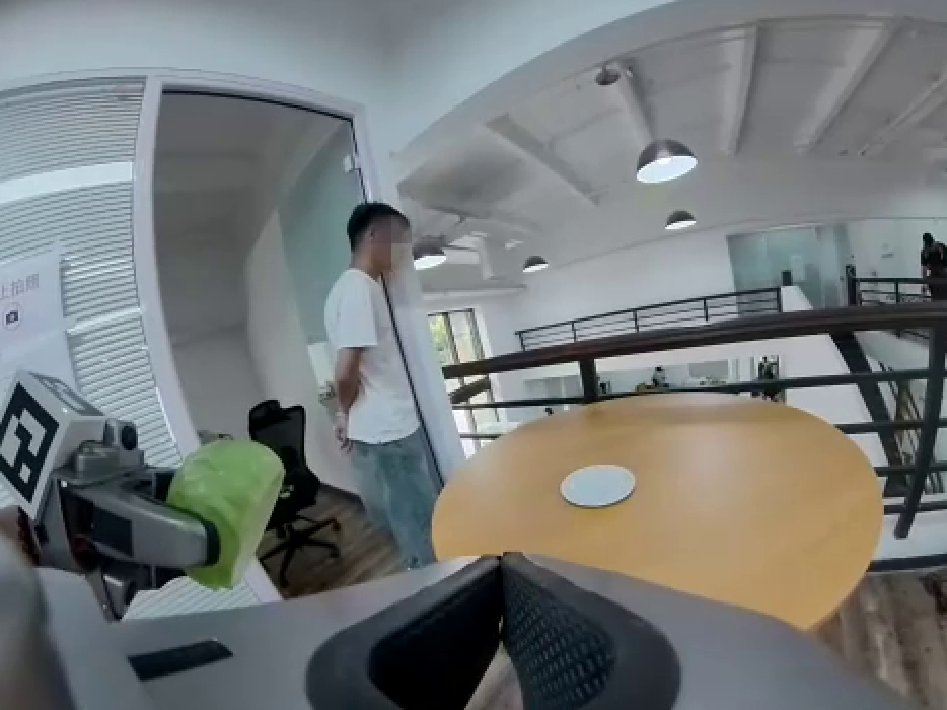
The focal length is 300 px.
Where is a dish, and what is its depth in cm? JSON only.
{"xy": [601, 487], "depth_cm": 61.3}
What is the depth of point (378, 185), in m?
1.29
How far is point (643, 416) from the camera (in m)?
0.94
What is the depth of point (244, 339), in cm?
309.8
